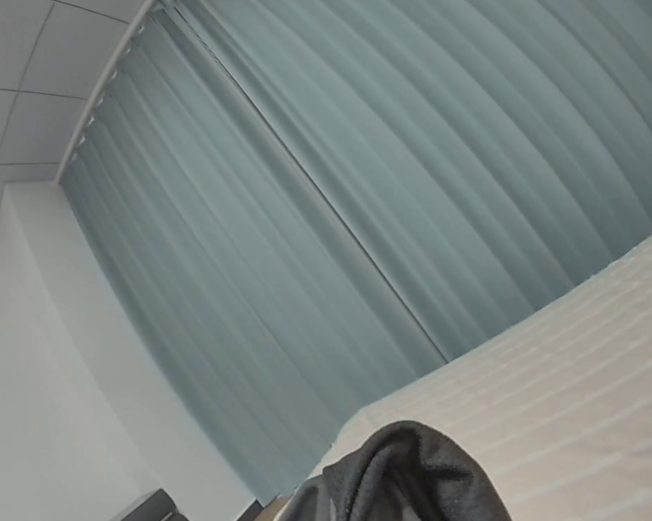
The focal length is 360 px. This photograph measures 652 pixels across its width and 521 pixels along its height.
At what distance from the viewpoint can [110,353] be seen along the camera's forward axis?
6.765 ft

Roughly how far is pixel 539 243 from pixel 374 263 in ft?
2.194

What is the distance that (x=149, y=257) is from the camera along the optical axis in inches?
83.98

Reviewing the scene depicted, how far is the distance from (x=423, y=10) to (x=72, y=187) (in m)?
2.682

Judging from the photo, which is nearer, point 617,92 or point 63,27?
point 617,92

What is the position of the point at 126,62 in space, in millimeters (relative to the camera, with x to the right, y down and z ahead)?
(-1305, -1315, 2027)

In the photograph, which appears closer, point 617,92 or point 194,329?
point 617,92

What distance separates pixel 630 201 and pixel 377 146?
1.008 metres

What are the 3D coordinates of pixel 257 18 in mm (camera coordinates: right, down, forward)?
(-337, -1198, 1582)

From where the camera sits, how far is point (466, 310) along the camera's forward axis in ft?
4.515

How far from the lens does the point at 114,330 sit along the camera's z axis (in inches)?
85.94

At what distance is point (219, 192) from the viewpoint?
1818 mm

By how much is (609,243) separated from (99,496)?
2.932 meters

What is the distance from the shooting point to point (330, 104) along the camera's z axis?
1498 mm

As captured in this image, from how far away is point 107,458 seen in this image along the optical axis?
188.5 centimetres

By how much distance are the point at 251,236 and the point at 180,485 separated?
1.567 meters

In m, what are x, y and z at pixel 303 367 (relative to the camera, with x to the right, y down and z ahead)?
(-0.115, 0.540, 1.764)

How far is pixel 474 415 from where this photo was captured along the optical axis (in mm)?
685

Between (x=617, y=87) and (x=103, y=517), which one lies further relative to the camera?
(x=103, y=517)

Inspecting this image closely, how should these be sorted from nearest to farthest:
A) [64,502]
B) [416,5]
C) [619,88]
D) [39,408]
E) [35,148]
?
[619,88] < [416,5] < [64,502] < [39,408] < [35,148]

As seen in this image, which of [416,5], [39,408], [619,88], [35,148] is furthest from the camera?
[35,148]

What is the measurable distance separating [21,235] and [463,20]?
288.3 cm

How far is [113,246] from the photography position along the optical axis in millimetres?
2289
